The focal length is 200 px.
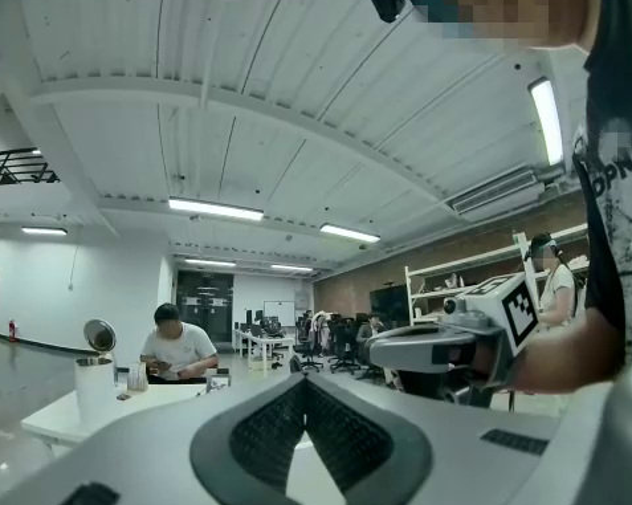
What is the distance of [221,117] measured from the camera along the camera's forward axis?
1.616m

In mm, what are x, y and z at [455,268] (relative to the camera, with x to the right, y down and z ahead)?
(2456, 228, 3153)

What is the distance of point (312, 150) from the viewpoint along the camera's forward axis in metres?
2.148

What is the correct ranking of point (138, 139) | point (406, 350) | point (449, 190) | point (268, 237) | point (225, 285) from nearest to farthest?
point (406, 350) → point (138, 139) → point (449, 190) → point (268, 237) → point (225, 285)

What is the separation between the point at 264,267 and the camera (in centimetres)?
518.4

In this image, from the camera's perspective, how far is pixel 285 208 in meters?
3.258

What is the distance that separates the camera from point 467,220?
3.191 metres

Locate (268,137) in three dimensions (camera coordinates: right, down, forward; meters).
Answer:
(-0.478, -1.208, 1.926)

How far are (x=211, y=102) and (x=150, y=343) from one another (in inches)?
79.90

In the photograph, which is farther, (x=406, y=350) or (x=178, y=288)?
(x=178, y=288)

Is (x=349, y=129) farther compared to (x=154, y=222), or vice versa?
(x=154, y=222)

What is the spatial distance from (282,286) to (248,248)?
4.597 ft

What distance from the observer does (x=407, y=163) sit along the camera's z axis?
233.9 centimetres

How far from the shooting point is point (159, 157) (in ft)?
6.134

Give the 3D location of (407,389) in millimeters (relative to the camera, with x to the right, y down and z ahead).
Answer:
(107, 152, 186)

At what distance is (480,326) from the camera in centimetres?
16.4

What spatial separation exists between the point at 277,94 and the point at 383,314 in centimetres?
408.4

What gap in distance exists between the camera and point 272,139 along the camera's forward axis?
6.451ft

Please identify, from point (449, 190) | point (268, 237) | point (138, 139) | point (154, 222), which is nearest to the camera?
point (138, 139)

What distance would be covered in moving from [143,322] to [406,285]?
17.551 feet

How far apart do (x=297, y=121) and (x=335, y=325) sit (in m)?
3.557

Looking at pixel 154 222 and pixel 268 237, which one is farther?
pixel 268 237

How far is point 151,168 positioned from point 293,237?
9.768 feet
